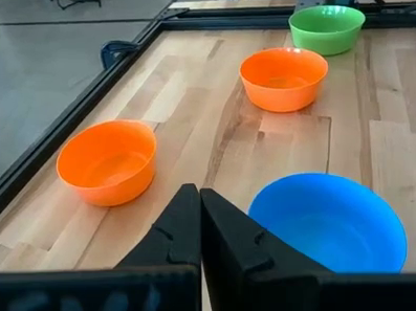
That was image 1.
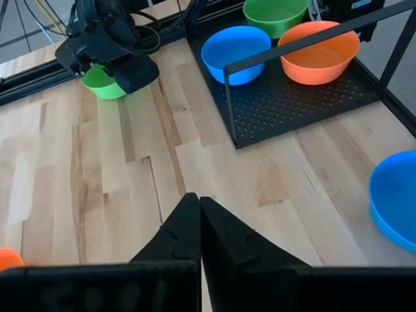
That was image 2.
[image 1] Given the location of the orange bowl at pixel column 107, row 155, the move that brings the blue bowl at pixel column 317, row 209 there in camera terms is 22.5 centimeters to the left, 4.6 centimeters up and 12.8 centimeters forward.
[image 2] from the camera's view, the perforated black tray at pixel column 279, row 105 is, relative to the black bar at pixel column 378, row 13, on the left.
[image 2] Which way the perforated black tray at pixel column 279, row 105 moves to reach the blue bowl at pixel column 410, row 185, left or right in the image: right.
